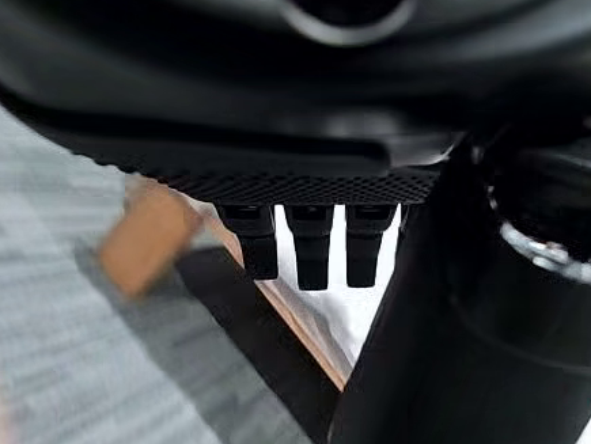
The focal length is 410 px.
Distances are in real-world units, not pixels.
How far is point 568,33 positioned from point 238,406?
3.389ft

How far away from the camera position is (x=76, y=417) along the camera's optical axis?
0.72m

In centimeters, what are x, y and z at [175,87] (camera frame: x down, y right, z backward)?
(-1.7, -1.5, -5.8)

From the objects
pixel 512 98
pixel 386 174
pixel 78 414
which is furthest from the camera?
pixel 78 414

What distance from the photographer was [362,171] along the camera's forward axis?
7.2 cm

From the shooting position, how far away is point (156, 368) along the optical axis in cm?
88.5

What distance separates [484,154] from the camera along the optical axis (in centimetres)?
5.9

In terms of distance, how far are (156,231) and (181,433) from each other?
1.410ft

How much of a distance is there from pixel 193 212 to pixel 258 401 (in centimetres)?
49.3

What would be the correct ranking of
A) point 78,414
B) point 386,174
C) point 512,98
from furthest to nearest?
point 78,414 → point 386,174 → point 512,98

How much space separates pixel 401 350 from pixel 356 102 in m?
0.04

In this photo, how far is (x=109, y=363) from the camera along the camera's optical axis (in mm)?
829

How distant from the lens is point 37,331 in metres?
0.79

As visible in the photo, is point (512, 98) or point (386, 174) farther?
point (386, 174)

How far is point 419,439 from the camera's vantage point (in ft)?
0.21

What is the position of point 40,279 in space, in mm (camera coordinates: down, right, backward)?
(117, -499, -865)

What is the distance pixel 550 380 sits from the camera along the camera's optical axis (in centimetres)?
5.4

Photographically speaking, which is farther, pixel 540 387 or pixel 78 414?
pixel 78 414

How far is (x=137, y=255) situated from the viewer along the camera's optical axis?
96.8 cm

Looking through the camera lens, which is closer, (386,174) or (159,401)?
(386,174)

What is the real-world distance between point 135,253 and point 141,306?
122 millimetres

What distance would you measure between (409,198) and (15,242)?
984 millimetres

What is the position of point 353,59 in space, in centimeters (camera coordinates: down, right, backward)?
(-2.0, 0.8, -5.4)
